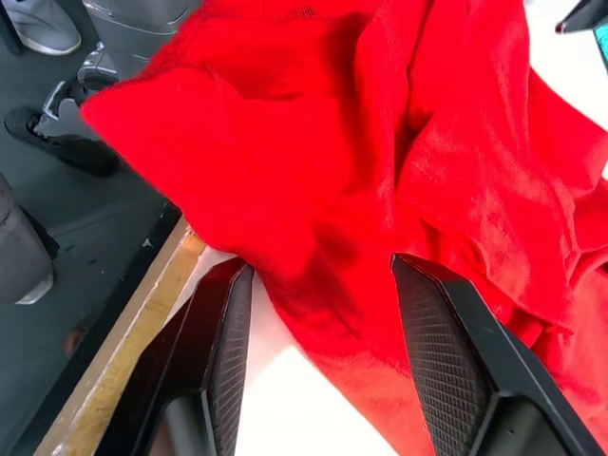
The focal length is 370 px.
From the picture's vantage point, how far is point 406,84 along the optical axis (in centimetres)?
13.0

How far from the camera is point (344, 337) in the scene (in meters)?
0.112

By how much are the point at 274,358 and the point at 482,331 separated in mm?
72

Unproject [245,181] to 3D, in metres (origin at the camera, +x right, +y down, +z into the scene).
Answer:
(-0.014, -0.010, 0.091)

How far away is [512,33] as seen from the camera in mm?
166

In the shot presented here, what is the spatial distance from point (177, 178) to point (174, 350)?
3.7 centimetres

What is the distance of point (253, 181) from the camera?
0.304 feet

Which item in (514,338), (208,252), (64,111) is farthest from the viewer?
(64,111)

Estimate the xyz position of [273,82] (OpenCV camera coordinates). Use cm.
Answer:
(-0.9, -4.1, 10.7)

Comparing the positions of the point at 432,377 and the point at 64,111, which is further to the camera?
the point at 64,111

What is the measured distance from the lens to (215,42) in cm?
10.4

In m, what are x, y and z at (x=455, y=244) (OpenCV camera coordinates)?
(0.052, 0.007, 0.129)

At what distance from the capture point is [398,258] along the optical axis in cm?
10.0

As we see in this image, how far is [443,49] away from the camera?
0.140 metres

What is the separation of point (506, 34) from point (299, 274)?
0.147 metres

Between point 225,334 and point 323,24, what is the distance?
0.320ft

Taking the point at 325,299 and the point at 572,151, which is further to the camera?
the point at 572,151

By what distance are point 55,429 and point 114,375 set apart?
0.021 m

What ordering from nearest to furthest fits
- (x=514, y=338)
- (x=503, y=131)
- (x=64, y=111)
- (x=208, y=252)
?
(x=514, y=338), (x=208, y=252), (x=503, y=131), (x=64, y=111)

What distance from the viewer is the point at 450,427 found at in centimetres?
6.7

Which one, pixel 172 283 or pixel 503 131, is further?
pixel 503 131

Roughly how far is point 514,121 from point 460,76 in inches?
1.46

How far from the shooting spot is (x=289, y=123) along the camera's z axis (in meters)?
0.105
